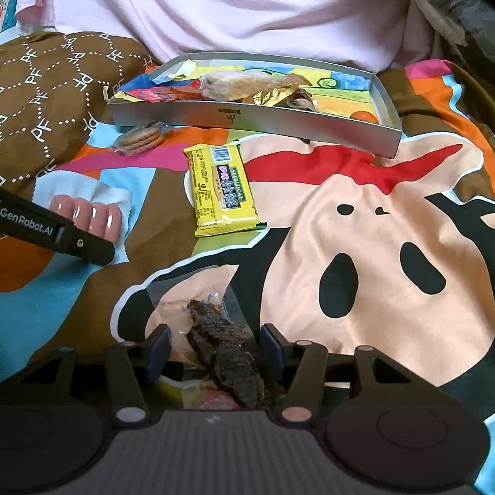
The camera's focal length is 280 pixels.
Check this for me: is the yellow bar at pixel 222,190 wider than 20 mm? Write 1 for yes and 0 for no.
1
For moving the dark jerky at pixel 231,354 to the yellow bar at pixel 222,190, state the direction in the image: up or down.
Up
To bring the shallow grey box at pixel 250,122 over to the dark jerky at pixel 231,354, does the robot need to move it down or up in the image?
Down
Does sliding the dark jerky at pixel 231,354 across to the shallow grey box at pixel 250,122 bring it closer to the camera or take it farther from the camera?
Farther
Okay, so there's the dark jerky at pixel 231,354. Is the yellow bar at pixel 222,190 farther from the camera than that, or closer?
Farther
